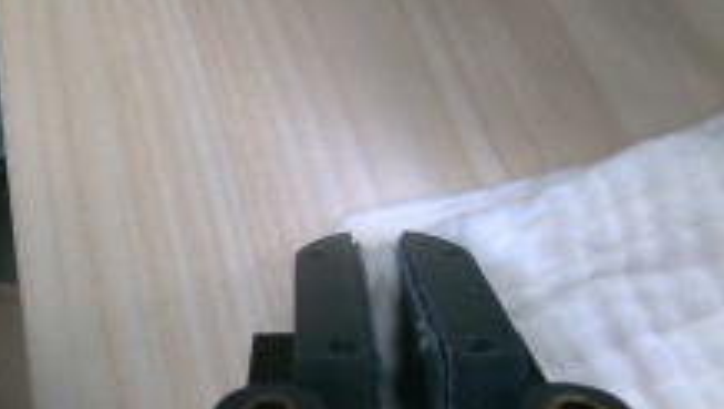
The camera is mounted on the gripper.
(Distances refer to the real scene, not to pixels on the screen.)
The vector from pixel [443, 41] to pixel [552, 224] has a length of 0.043 m.
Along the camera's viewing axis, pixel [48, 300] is 0.119 m out.
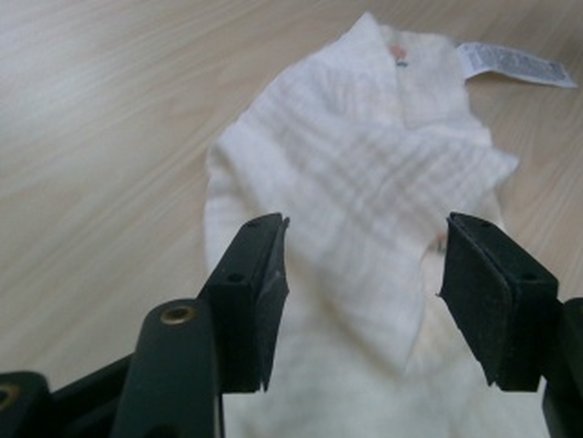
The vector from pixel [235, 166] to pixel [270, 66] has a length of 0.089 m.
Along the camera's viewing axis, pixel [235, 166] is 0.199 m out.
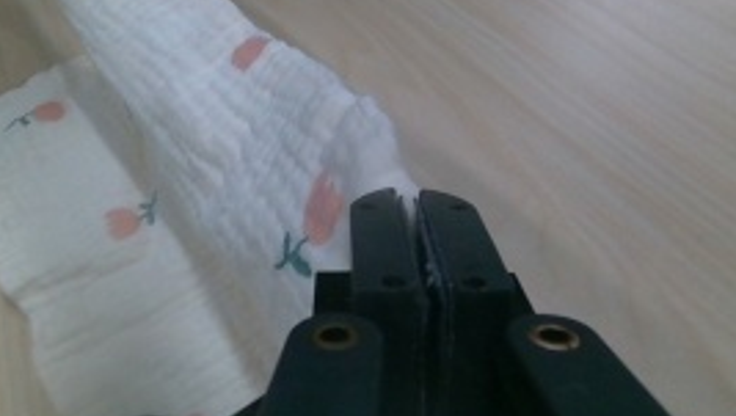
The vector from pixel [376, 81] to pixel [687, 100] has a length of 0.140 m.
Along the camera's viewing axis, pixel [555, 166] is 0.249 m out.
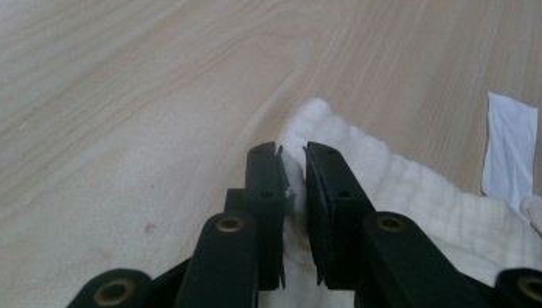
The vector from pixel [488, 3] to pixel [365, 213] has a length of 0.272 m.
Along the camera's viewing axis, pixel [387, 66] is 0.188 m out.
